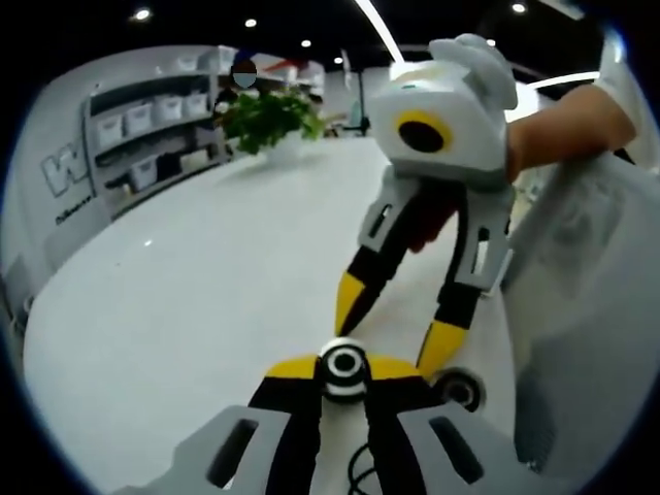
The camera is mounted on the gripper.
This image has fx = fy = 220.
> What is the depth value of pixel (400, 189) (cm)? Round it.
14 cm
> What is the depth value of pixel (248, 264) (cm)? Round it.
25 cm
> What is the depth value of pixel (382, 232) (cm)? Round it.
14 cm
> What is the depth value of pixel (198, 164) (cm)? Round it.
197 cm
